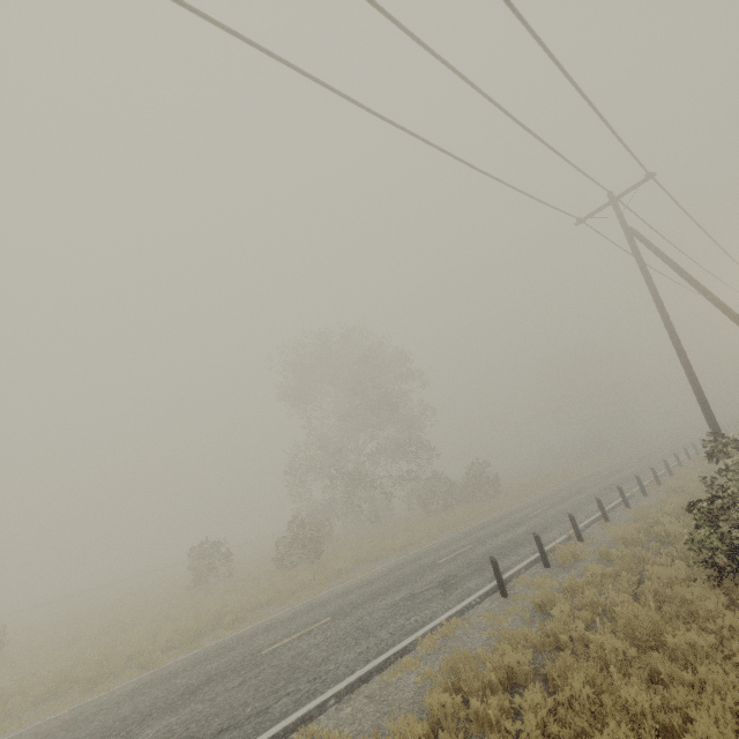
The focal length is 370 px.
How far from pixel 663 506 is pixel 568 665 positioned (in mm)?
12472

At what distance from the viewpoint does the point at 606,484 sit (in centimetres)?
2319

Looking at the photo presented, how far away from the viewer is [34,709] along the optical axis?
36.4ft

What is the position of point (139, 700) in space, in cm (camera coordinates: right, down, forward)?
(-570, 819, 915)

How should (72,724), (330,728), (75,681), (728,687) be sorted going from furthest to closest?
(75,681) → (72,724) → (330,728) → (728,687)

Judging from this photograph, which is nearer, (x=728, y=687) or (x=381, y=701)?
(x=728, y=687)

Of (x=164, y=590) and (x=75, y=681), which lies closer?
(x=75, y=681)

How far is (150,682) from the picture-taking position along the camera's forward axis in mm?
10195

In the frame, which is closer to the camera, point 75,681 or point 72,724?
point 72,724

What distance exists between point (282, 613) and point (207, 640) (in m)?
2.84

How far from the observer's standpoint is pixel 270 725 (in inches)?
268

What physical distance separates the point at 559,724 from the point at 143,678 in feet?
38.1

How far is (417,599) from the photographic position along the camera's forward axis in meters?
11.3

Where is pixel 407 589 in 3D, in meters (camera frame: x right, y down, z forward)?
(1.26, 7.39, 12.42)

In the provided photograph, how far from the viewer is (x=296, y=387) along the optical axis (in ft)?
104

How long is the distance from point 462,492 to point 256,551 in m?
21.2

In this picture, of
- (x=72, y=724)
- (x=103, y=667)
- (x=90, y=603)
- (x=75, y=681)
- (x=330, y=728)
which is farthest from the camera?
(x=90, y=603)

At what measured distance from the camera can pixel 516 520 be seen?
1923 centimetres

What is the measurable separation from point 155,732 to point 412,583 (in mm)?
7991

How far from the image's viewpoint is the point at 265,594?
1789 cm
